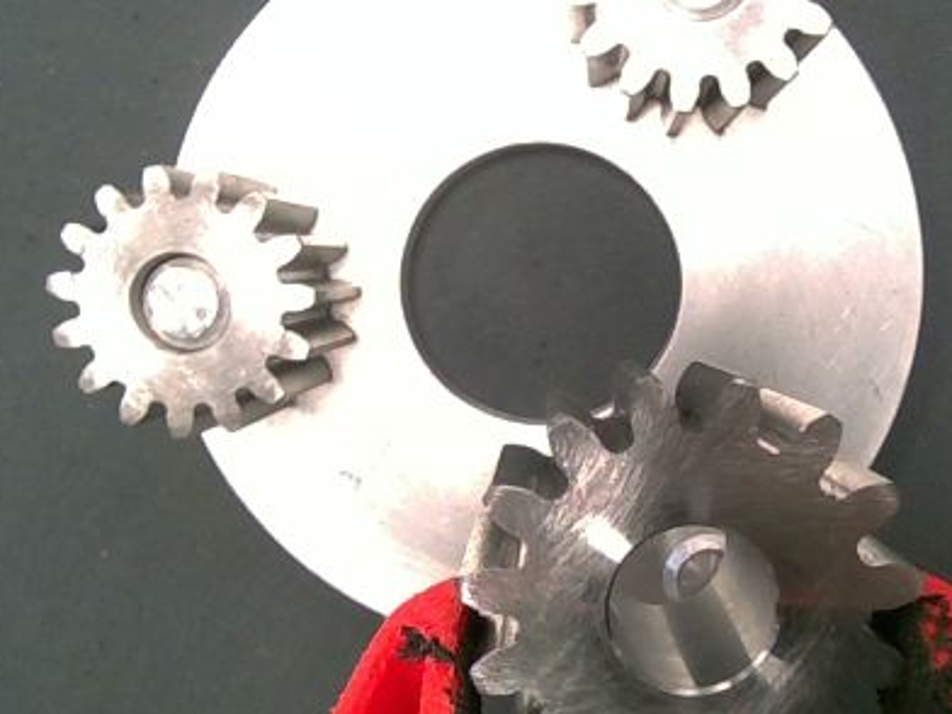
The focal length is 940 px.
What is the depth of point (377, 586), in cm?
17.1
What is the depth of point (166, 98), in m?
0.169
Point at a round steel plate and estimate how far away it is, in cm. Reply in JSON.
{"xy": [780, 246], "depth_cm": 16.7}
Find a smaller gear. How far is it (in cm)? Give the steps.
Position in the image: (683, 618)
Endpoints: (480, 524), (894, 671)
Span in the image = √((894 − 480)² + (671 − 524)²) = 439 px
Real span ≈ 3.9 cm
Depth = focal length × real span ÷ span in the image = 940 × 3.9 ÷ 439 = 8.4 cm
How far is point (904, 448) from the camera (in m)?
0.178
